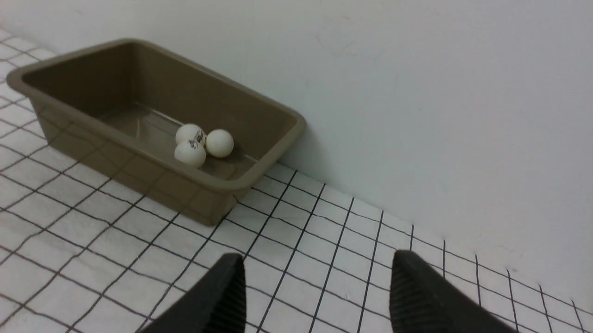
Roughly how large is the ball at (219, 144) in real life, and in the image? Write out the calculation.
True span ≈ 3.8 cm
Edge pixels: (219, 129), (219, 157)
Span in pixels = 157 − 129 = 28 px
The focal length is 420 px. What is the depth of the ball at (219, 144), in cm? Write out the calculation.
Distance from the camera = focal length × true span / span in pixels = 420 × 3.8 / 28 = 57.0 cm
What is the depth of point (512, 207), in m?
0.547
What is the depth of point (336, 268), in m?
0.504
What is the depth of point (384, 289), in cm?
49.5
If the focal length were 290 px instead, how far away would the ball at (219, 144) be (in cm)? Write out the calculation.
Distance from the camera = focal length × true span / span in pixels = 290 × 3.8 / 28 = 39.4 cm
